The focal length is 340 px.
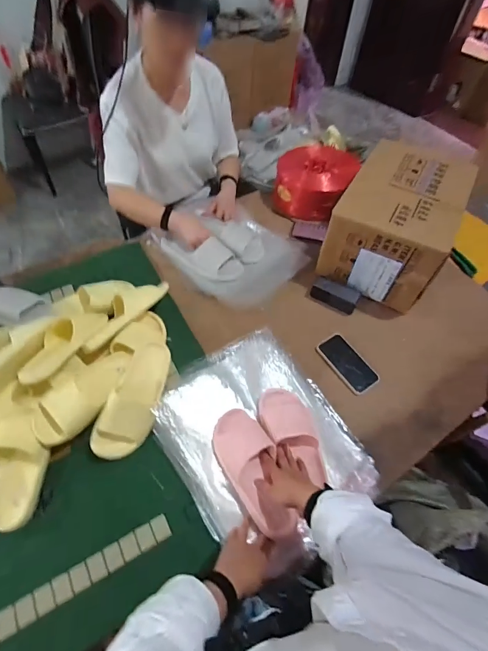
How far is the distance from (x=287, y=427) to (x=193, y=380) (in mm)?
225

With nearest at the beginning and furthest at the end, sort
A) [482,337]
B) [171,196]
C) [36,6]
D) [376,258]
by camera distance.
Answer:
[376,258], [482,337], [171,196], [36,6]

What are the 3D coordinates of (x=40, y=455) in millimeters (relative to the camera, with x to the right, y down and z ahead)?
(-400, 255, 675)

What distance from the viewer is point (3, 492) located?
642 millimetres

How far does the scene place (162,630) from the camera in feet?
1.171

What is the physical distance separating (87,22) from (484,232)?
1.878 m

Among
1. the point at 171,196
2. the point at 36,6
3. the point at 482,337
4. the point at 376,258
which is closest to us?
the point at 376,258

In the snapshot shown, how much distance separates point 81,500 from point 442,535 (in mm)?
663

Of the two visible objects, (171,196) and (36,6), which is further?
(36,6)

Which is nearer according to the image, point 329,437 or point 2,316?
point 329,437

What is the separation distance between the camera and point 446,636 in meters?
0.232

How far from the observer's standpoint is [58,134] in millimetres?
1871

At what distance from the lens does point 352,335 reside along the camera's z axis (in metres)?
0.933

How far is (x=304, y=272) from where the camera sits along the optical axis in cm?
96.1

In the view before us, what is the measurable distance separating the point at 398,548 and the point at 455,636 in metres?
0.142

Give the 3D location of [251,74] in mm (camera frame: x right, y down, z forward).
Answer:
(45, -1472, 2014)

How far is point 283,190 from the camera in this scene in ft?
3.528

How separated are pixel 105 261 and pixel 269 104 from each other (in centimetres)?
178.1

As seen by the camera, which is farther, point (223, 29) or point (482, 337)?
point (223, 29)

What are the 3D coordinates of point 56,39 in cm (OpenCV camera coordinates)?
(-91.8, -140.2, 168.5)

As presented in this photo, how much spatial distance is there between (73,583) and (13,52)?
2.245 m

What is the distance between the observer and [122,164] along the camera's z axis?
1005 millimetres

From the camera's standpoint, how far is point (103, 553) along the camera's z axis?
0.621 m
